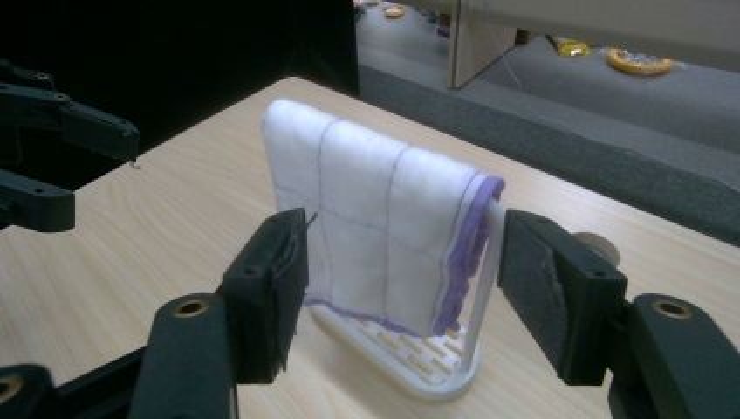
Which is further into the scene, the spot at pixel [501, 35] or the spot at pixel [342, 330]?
the spot at pixel [501, 35]

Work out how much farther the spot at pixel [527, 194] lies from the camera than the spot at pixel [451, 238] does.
255 millimetres

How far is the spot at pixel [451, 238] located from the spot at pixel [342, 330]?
171 millimetres

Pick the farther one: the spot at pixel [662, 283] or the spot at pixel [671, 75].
the spot at pixel [671, 75]

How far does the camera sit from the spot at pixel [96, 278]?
394 millimetres

